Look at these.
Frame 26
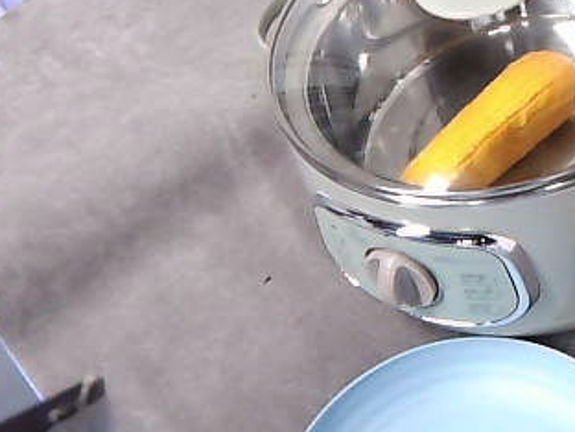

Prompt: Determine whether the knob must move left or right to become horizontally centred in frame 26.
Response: left

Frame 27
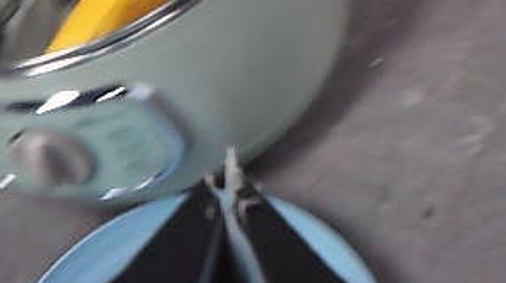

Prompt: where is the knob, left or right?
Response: left

